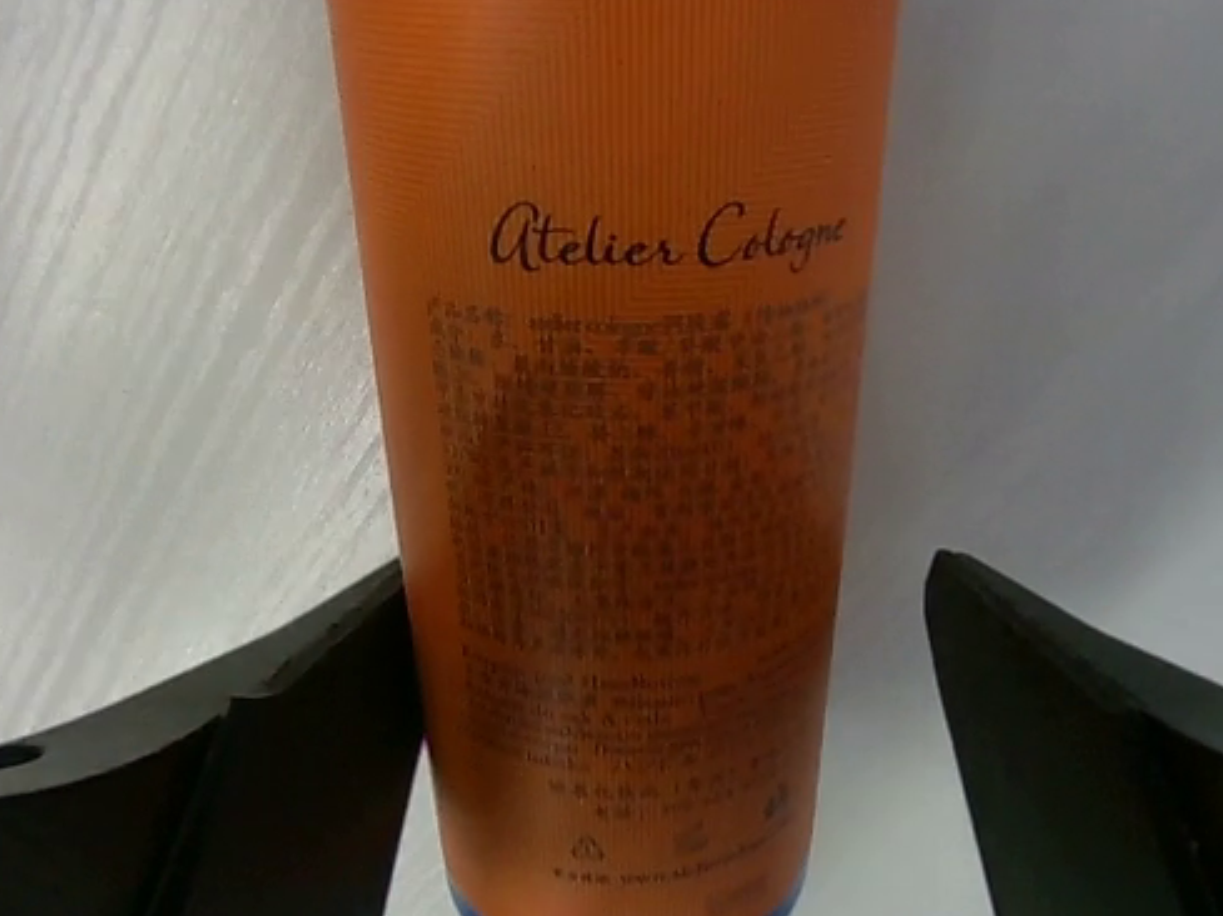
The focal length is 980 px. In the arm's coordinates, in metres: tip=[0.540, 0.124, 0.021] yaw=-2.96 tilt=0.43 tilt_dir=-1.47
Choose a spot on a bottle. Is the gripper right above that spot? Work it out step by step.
Bottle: at (614, 36)
Where the gripper would land: (681, 563)
Gap right in the picture ≈ -0.005 m
Gap up in the picture ≈ 0.076 m
Picture right, in the arm's axes = (cos(yaw), sin(yaw)) = (cos(-2.96), sin(-2.96)) = (-0.984, -0.181)
Picture up, in the arm's axes = (-sin(yaw), cos(yaw)) = (0.181, -0.984)
Move = gap right × picture right + gap up × picture up = -0.005 × (-0.984, -0.181) + 0.076 × (0.181, -0.984) = (0.019, -0.074) m
Target = tip + move = (0.540, 0.124) + (0.019, -0.074) = (0.559, 0.050) m
Length of the move = √(0.019² + (-0.074)²) = 0.076 m
Lined up (within 0.02 m)? 0.076 ≥ 0.02, so no
